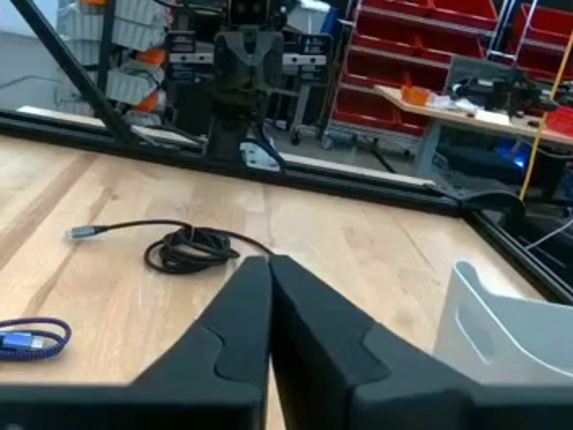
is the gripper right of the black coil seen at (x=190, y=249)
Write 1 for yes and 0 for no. 1
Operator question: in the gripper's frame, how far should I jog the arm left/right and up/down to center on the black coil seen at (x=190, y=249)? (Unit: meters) Left 0.033 m, down 0.179 m
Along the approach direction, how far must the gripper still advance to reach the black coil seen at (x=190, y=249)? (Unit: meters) About 0.356 m
